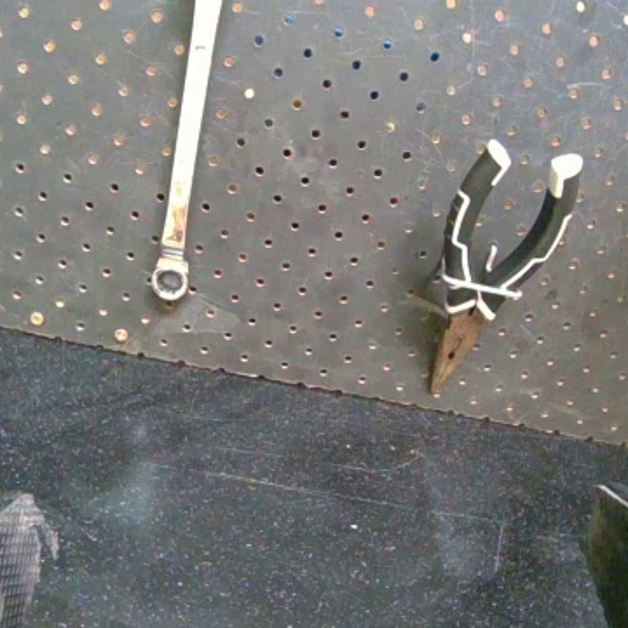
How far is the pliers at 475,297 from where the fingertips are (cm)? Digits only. 24.1
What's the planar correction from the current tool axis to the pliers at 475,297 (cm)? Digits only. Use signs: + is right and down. (8.3, 5.6)
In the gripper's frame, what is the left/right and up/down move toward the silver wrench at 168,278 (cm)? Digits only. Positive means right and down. (-9.5, 5.9)
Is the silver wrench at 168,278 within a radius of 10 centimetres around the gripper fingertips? no
